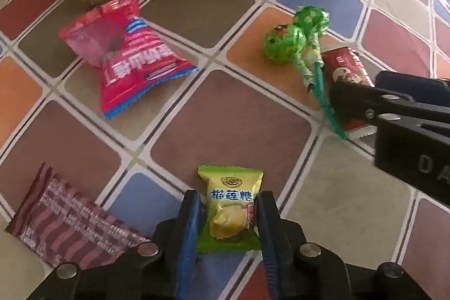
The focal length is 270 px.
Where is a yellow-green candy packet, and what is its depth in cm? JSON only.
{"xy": [232, 187], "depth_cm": 11.6}
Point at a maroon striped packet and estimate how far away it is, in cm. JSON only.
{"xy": [57, 221], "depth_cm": 10.7}
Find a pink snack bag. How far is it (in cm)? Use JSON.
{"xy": [109, 36], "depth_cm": 13.5}
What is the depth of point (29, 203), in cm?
10.9
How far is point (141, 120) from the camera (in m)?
0.142
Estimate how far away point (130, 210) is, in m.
0.122
